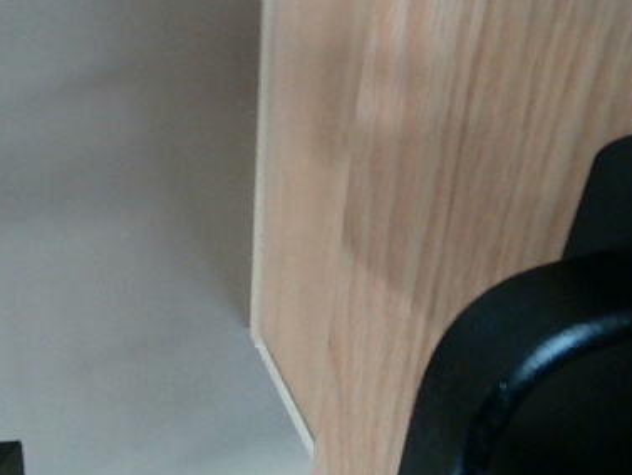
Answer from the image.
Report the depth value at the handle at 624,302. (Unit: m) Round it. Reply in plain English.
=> From where the picture was taken, the handle at 624,302 is about 0.11 meters away.
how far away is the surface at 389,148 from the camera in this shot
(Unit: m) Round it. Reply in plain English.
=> Measured from the camera, the surface at 389,148 is 0.19 meters away.
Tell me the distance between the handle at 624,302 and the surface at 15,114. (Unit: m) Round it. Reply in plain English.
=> The straight-line distance between the handle at 624,302 and the surface at 15,114 is 0.28 meters.
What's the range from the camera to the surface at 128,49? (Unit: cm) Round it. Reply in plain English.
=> The range from the camera to the surface at 128,49 is 31 centimeters.
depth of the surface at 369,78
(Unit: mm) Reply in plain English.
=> The z-distance from the camera to the surface at 369,78 is 198 millimeters.
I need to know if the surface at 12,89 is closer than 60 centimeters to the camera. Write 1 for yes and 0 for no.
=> 1
